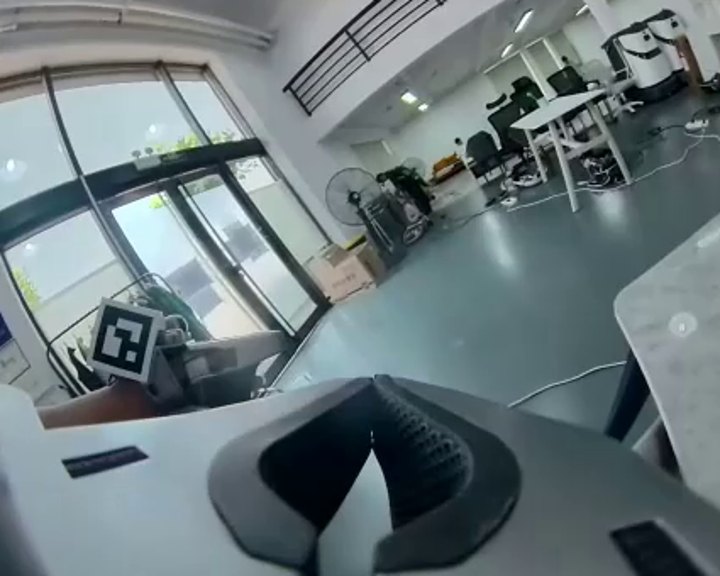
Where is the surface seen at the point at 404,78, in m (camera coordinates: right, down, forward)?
(0.747, -3.669, 3.585)

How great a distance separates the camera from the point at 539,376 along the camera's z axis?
0.904m

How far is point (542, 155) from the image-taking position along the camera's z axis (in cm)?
257.0

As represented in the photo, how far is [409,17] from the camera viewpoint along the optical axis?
269.2cm

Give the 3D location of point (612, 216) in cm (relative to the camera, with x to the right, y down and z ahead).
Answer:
(164.5, -41.7, 119.0)

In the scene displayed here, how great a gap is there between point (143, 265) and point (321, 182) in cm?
290.8

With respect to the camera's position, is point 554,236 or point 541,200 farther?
point 541,200

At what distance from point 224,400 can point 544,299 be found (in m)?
1.483

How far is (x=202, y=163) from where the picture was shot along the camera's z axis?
263.8cm

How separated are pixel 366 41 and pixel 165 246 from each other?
168.79 inches

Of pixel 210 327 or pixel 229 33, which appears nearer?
pixel 210 327

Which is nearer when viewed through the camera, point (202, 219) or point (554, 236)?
point (554, 236)

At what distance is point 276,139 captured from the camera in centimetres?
344.4

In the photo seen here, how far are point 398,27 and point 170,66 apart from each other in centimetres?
367.8

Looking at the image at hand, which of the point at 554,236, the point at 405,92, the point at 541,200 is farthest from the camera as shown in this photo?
the point at 405,92

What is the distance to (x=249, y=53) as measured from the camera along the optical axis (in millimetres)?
3374

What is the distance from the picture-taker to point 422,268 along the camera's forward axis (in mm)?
2692

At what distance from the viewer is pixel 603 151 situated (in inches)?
60.52

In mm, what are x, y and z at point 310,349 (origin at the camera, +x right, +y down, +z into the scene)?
(-524, 665, 2730)

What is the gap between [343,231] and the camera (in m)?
3.985

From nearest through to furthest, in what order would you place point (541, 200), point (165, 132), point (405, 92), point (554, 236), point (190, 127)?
point (554, 236) < point (541, 200) < point (165, 132) < point (190, 127) < point (405, 92)

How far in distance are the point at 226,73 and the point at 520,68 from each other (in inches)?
343.75

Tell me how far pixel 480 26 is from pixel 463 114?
15.742 ft
